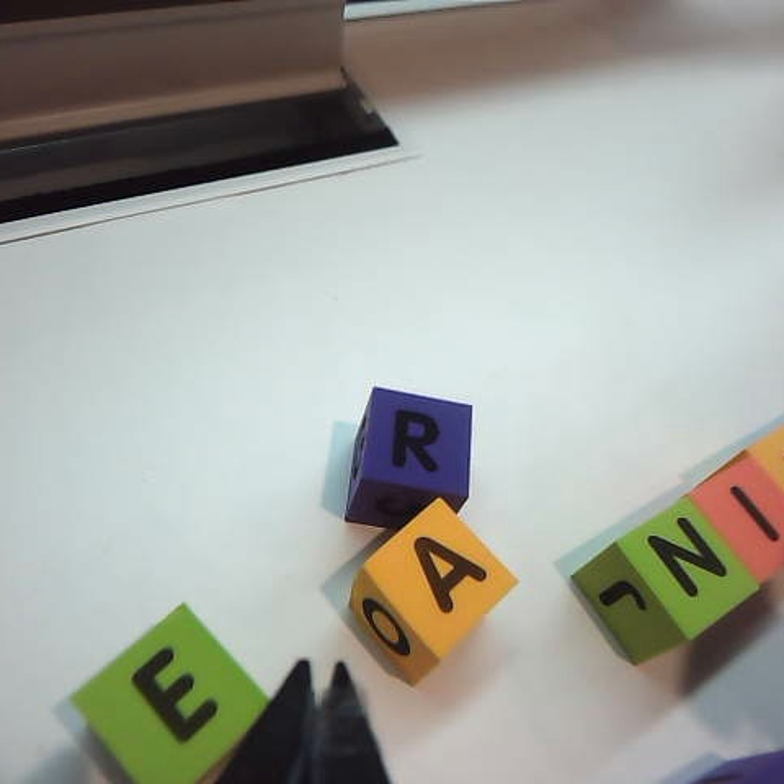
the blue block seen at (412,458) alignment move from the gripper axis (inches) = right by 0.7 and down by 4.3
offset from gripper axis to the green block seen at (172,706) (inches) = left by 2.7 and down by 5.7
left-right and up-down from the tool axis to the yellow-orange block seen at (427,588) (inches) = right by 0.9 and down by 5.5
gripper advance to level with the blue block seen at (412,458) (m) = 0.216
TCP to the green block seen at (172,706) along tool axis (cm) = 11.1
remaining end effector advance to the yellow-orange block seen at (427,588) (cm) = 16.4
